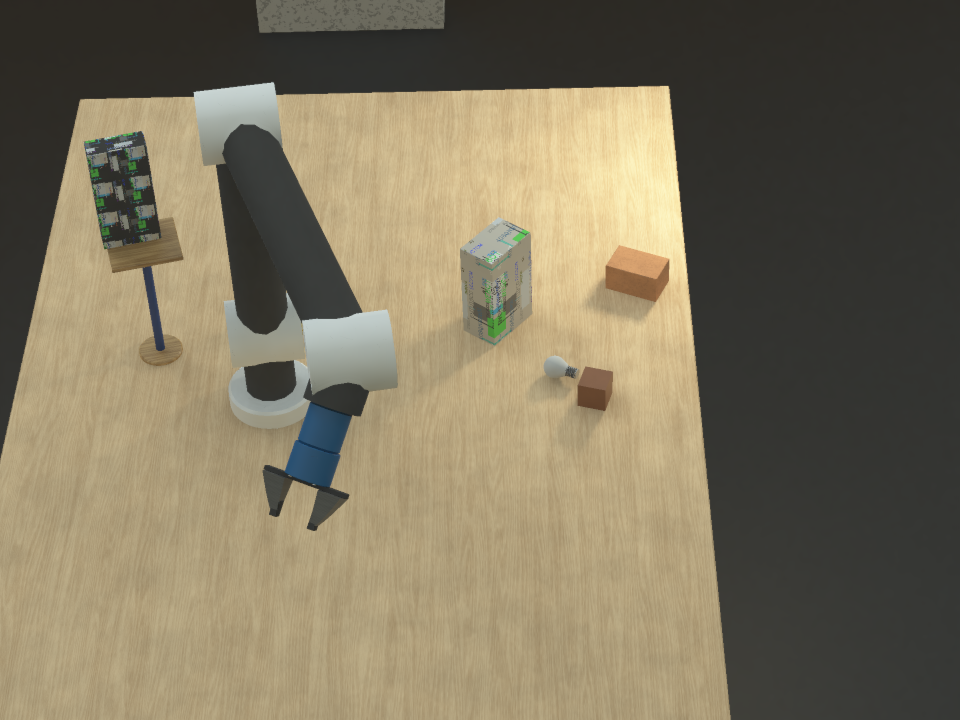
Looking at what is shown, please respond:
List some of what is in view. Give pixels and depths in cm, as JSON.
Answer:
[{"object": "box", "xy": [496, 281], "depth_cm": 345.6}, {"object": "block", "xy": [595, 388], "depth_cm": 339.9}]

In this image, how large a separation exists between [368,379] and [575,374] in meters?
0.680

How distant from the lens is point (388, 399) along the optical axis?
3.458 metres

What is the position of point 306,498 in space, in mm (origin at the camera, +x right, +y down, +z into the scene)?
(-252, 201, 3310)

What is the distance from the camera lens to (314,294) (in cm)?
287.6

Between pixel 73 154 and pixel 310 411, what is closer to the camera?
pixel 310 411

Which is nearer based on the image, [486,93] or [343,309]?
[343,309]

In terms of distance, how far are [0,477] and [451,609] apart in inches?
28.41

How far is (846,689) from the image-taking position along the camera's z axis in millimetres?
3867

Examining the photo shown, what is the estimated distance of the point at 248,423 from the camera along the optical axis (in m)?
3.418

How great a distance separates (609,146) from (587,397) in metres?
0.645

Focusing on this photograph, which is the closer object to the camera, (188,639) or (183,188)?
(188,639)

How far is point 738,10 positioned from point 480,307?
2.088 m

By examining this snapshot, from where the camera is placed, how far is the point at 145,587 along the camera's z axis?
10.475 feet

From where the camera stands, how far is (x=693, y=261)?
4.698m

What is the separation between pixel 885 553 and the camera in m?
4.091

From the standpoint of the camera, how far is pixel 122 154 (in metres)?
3.288

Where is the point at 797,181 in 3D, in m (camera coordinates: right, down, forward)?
(0.680, -0.382, 4.881)
